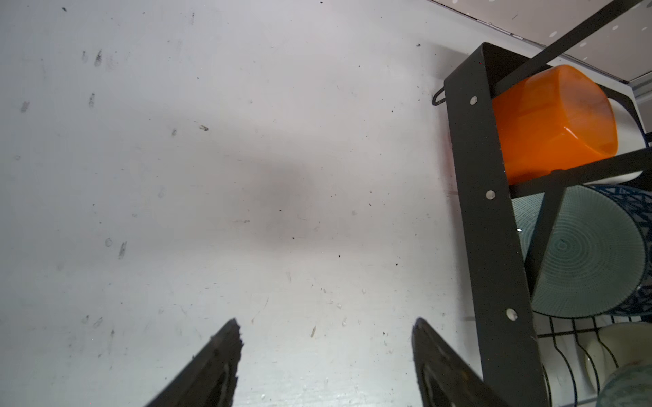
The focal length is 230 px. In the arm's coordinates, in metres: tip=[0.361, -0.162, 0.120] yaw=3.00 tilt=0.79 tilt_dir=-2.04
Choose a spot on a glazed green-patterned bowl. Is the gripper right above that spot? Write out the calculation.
Glazed green-patterned bowl: pixel (592, 270)
Spot straight below the gripper: (283, 298)
Gap right in the picture ≈ 0.257 m
Gap up in the picture ≈ 0.018 m
Picture right, in the arm's axes = (cos(yaw), sin(yaw)) = (cos(3.00), sin(3.00)) = (-0.990, 0.141)
Picture up, in the arm's axes = (-sin(yaw), cos(yaw)) = (-0.141, -0.990)
Move = gap right · picture right + gap up · picture up = 0.257 · (-0.990, 0.141) + 0.018 · (-0.141, -0.990) = (-0.257, 0.018) m
New position = tip + move = (0.361, -0.162) + (-0.257, 0.018) = (0.104, -0.144) m
Length of the move = √((-0.257)² + 0.018²) = 0.258 m
Lined up (within 0.02 m)? 0.258 ≥ 0.02, so no
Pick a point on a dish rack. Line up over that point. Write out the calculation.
Dish rack: pixel (503, 306)
Spot straight below the gripper: (283, 298)
Gap right in the picture ≈ 0.174 m
Gap up in the picture ≈ -0.008 m
Picture right, in the arm's axes = (cos(yaw), sin(yaw)) = (cos(3.00), sin(3.00)) = (-0.990, 0.141)
Picture up, in the arm's axes = (-sin(yaw), cos(yaw)) = (-0.141, -0.990)
Move = gap right · picture right + gap up · picture up = 0.174 · (-0.990, 0.141) + (-0.008) · (-0.141, -0.990) = (-0.171, 0.032) m
New position = tip + move = (0.361, -0.162) + (-0.171, 0.032) = (0.190, -0.130) m
Length of the move = √((-0.171)² + 0.032²) = 0.174 m
Already lined up (within 0.02 m)? 0.174 ≥ 0.02, so no
